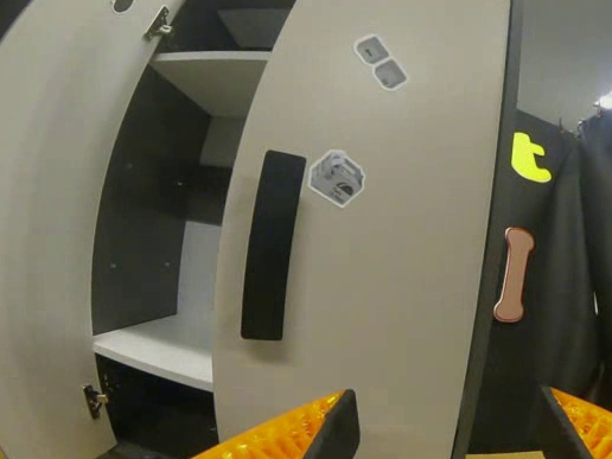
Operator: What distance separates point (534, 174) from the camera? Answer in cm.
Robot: 106.0 cm
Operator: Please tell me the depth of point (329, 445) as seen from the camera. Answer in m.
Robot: 0.117 m
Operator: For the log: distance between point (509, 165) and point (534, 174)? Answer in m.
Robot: 0.893 m
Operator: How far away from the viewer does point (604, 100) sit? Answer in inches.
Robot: 44.1 in
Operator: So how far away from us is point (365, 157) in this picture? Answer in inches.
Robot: 13.9 in
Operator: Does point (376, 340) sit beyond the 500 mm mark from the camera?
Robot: no
